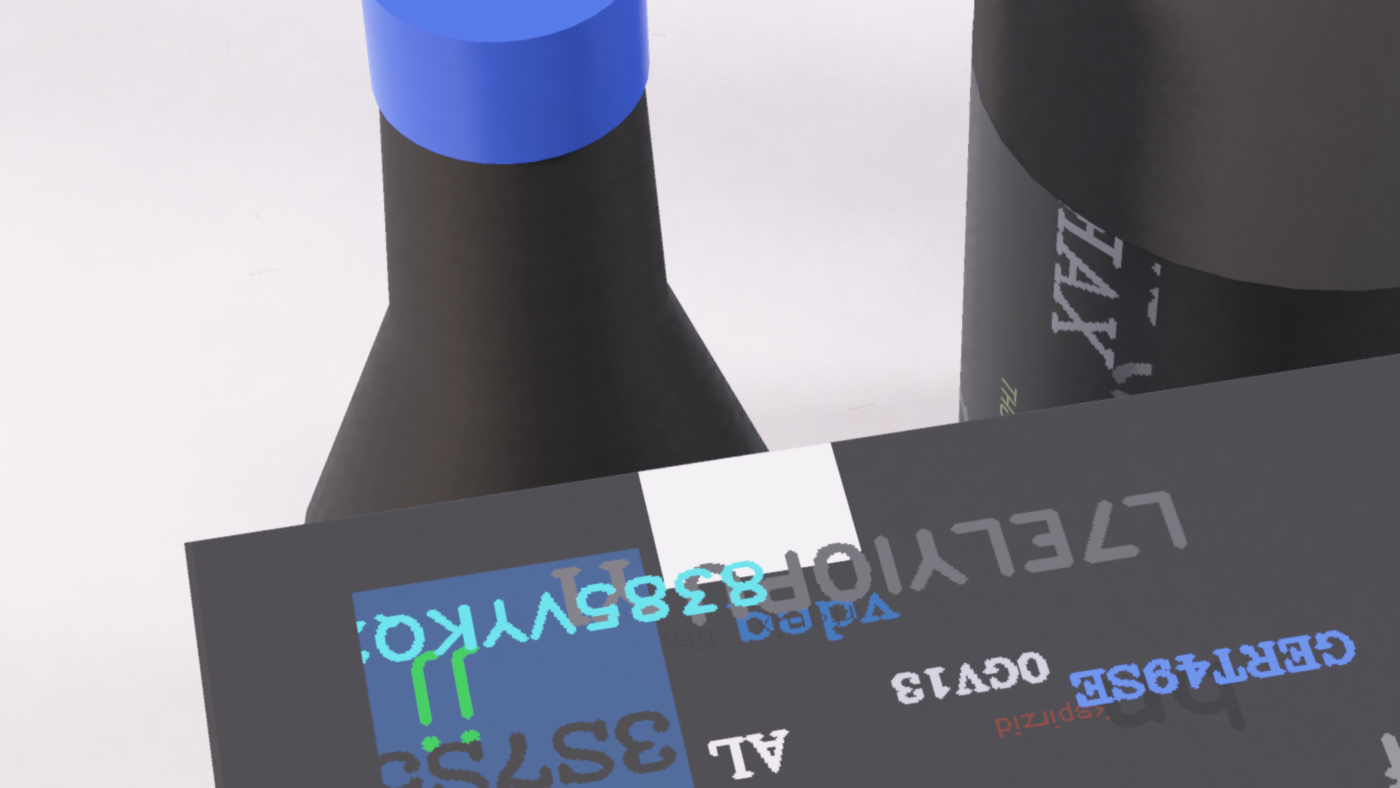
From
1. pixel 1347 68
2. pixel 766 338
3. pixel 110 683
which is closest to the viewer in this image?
pixel 1347 68

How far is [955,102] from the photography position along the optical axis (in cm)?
72.7

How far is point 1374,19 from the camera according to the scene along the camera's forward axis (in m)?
0.442

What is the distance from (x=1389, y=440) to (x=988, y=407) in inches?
6.18

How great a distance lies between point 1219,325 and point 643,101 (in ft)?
0.321

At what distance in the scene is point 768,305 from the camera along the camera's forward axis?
692 millimetres

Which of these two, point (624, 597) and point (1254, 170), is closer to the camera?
point (624, 597)

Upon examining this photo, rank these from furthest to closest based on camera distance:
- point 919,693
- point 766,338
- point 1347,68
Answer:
point 766,338, point 1347,68, point 919,693

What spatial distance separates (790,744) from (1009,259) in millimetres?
163

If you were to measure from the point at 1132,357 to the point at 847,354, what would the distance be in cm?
19.1

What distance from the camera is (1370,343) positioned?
48.1cm

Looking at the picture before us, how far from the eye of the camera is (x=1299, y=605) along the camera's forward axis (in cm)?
36.2

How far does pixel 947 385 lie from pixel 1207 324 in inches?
7.70

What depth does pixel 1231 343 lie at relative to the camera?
1.587ft

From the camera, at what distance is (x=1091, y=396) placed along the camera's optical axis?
50.4 cm

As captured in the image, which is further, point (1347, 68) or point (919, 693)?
point (1347, 68)

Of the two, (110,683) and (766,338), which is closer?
(110,683)

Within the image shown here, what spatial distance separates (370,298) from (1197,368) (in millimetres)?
240

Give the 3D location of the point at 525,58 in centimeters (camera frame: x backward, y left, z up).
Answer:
(-39.7, 1.8, 3.4)

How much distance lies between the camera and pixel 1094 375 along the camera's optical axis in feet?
1.644

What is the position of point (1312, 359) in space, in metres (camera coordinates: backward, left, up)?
(-0.483, -0.076, 0.004)

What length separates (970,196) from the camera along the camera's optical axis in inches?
20.41

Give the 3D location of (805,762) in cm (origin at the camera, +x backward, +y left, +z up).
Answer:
(-35.1, -1.0, -3.3)
